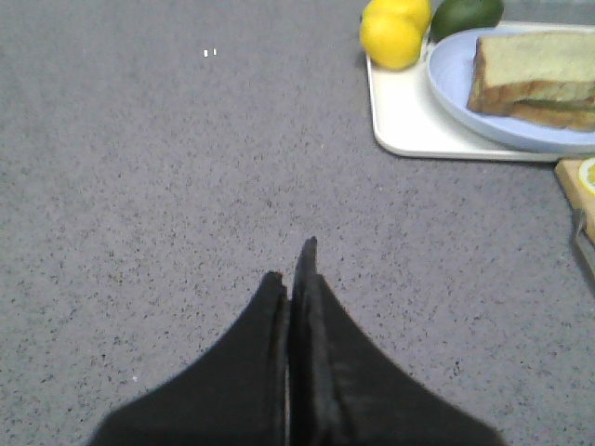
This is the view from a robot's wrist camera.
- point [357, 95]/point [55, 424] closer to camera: point [55, 424]
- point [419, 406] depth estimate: 64 mm
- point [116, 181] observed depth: 428 mm
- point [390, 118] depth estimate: 500 mm
